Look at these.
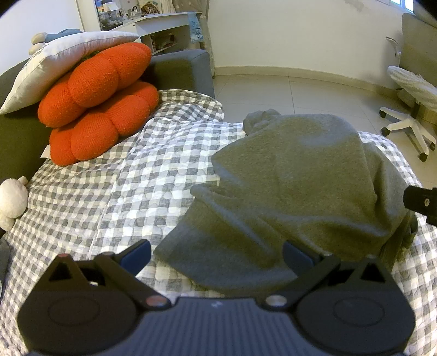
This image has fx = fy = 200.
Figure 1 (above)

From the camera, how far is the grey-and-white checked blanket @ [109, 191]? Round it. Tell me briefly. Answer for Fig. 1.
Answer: Depth: 15 inches.
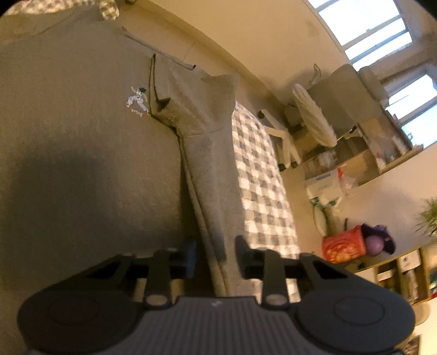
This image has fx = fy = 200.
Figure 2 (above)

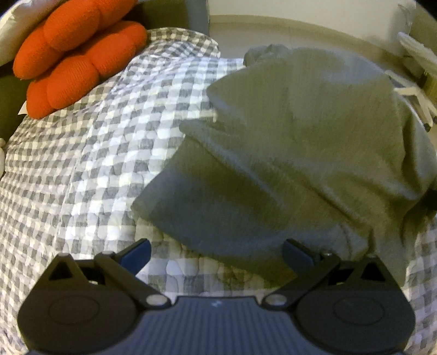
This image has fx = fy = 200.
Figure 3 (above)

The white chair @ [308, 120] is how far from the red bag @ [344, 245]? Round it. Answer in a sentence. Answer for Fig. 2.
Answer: I get 35 inches.
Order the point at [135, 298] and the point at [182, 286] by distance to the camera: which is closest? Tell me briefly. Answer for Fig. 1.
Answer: Should be the point at [135, 298].
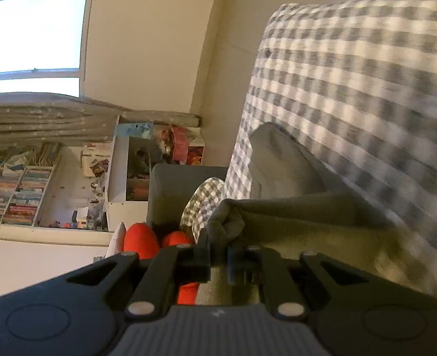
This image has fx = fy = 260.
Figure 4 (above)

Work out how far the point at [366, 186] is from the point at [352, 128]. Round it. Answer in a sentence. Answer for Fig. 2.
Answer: I get 20 inches.
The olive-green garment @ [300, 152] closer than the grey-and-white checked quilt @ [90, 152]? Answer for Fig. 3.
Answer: yes
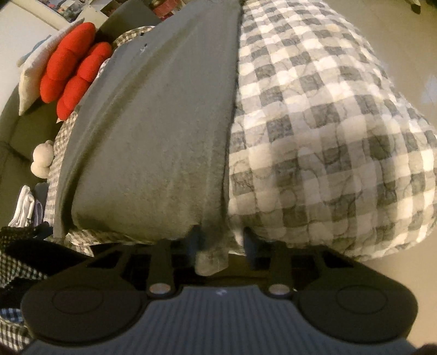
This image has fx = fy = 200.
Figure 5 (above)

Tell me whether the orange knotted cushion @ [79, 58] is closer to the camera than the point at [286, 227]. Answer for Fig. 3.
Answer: no
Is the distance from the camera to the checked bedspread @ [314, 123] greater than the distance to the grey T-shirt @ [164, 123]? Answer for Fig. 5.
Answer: no
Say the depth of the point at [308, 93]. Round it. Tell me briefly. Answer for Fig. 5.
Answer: Somewhere near 4 inches.
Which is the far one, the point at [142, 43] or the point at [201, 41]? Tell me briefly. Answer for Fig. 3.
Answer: the point at [201, 41]
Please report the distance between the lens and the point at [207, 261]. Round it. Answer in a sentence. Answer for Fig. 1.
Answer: I'd say 9 inches.
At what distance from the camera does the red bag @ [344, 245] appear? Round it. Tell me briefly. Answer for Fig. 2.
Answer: Around 48 inches.
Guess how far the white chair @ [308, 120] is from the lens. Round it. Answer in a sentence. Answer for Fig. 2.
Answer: That's 44 inches.
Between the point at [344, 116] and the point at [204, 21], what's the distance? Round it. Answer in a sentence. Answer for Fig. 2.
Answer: That's roughly 54 inches.
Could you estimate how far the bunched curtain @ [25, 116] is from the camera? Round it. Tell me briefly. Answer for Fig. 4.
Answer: 59 inches from the camera.
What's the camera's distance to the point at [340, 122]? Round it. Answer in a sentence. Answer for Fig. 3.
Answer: It's 7 inches away.
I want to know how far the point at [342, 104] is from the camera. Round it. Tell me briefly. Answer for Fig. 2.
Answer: 46 inches or so.
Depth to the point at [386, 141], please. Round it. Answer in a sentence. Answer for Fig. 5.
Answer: I'd say 3 inches.
